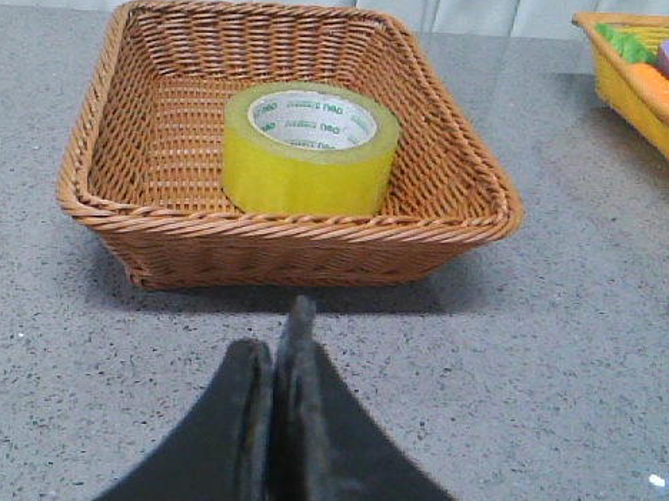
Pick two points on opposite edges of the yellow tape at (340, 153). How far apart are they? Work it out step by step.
Physical size ≈ 10.2 cm
Edges: (225, 145), (393, 151)
Size in the image = sqrt((393 - 225)^2 + (151 - 145)^2) = 168 px
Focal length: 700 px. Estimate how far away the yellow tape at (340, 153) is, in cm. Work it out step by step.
Distance = focal length * physical size / size in the image = 700 * 10.2 / 168 = 42.5 cm
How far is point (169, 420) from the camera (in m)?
0.318
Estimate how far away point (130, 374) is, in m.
0.339
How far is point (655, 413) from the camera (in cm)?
34.9
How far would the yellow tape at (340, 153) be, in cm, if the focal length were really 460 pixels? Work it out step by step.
Distance = focal length * physical size / size in the image = 460 * 10.2 / 168 = 27.9 cm
